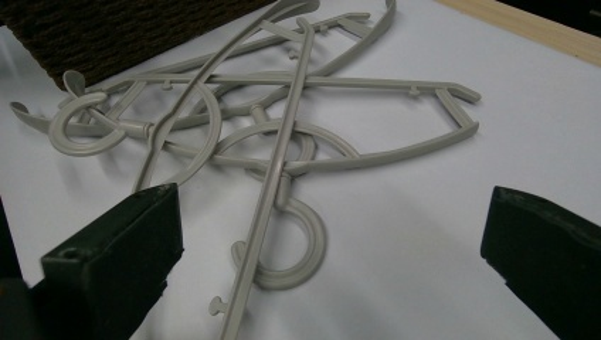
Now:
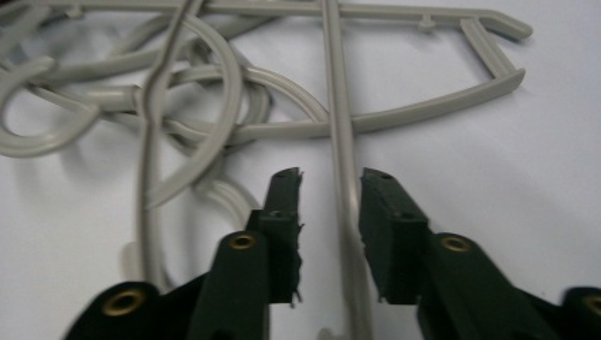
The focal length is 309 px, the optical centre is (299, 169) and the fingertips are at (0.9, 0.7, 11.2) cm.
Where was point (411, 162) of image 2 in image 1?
[414, 183]
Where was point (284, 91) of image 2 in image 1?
[325, 138]
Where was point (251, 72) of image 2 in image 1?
[301, 126]
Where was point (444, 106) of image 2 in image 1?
[432, 146]
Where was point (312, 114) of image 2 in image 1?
[347, 153]
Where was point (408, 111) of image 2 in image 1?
[409, 149]
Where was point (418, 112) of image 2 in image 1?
[415, 150]
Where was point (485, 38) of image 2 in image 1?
[452, 101]
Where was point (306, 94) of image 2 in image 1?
[341, 140]
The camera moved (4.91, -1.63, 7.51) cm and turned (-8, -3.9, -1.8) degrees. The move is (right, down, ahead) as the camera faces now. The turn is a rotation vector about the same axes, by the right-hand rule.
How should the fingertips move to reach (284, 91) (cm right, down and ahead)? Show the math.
In image 1: (325, 138)
Lens distortion: small
Without the rotation = (325, 138) rotated by (8, 3.9, 1.8) degrees = (349, 94)
Parallax in x = 349 − 284 = 65 px
Pixels from centre = 349 − 299 = 50 px
Depth = (focal length × move right − pixels from centre × move ahead) ÷ parallax = (309 × 4.91 − 50 × 7.51) ÷ 65 = (1517.19 − 375.5) ÷ 65 = 1141.69 ÷ 65 = 17.6 cm
Right of the camera = (x − centre x) × depth ÷ focal length = (284 − 299) × 17.6 ÷ 309 = -0.9 cm
Down from the camera = (y − centre y) × depth ÷ focal length = (91 − 169) × 17.6 ÷ 309 = -4.4 cm
From the fingertips = (right, down, depth) − fingertips = (-0.9, -4.4, 17.6) − (0.9, 0.7, 11.2) = (-1.8, -5.1, 6.4) cm
Would the fingertips close on that exact spot? no
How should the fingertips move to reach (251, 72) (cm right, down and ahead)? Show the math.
In image 1: (301, 126)
Lens distortion: small
Without the rotation = (301, 126) rotated by (8, 3.9, 1.8) degrees = (325, 81)
Parallax in x = 325 − 251 = 74 px
Pixels from centre = 325 − 299 = 26 px
Depth = (focal length × move right − pixels from centre × move ahead) ÷ parallax = (309 × 4.91 − 26 × 7.51) ÷ 74 = (1517.19 − 195.26) ÷ 74 = 1321.93 ÷ 74 = 17.9 cm
Right of the camera = (x − centre x) × depth ÷ focal length = (251 − 299) × 17.9 ÷ 309 = -2.8 cm
Down from the camera = (y − centre y) × depth ÷ focal length = (72 − 169) × 17.9 ÷ 309 = -5.6 cm
From the fingertips = (right, down, depth) − fingertips = (-2.8, -5.6, 17.9) − (0.9, 0.7, 11.2) = (-3.7, -6.3, 6.7) cm
Would the fingertips close on that exact spot? no
